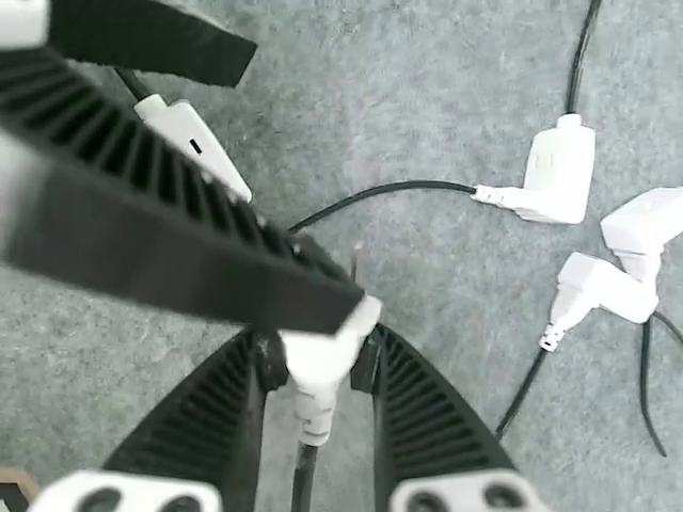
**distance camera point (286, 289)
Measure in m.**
0.078 meters

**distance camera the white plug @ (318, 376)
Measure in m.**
0.108 meters

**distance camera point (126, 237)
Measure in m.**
0.062 meters

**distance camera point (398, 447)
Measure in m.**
0.087 meters

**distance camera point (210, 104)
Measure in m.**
0.216 meters

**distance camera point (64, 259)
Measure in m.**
0.060 meters

